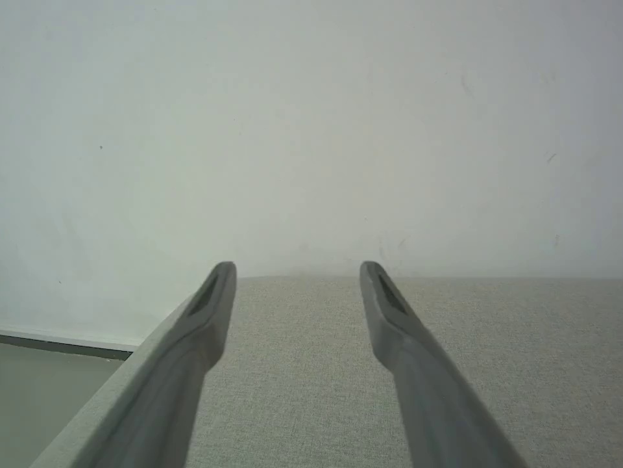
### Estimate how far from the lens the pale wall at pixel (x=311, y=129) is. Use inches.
19.6 inches.

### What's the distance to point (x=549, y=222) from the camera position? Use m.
0.476 metres.

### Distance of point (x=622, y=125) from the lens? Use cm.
39.8 centimetres.

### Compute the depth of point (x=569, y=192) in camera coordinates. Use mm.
450 millimetres.

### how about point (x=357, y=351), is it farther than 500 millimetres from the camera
No.

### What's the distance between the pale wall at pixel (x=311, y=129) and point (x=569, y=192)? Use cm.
39.1 centimetres.

